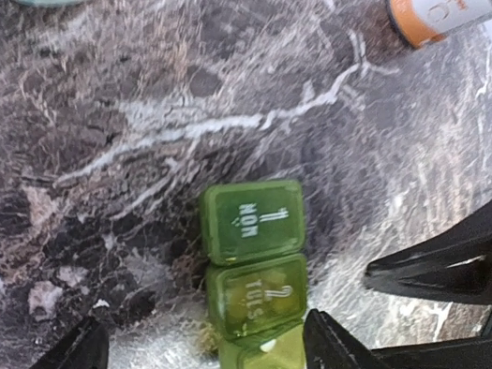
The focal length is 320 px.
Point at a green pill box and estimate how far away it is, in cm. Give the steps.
Location: (251, 221)
Opposite edges: (249, 182), (255, 260)
Size in the image = sqrt((255 - 249)**2 + (260 - 182)**2) = 78 px
Actual size ~ 2.8 cm
Distance from the camera = focal length * actual size / size in the image = 320 * 2.8 / 78 = 11.5 cm
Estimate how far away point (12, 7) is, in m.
0.111
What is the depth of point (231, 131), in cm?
14.1
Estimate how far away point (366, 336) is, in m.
0.160
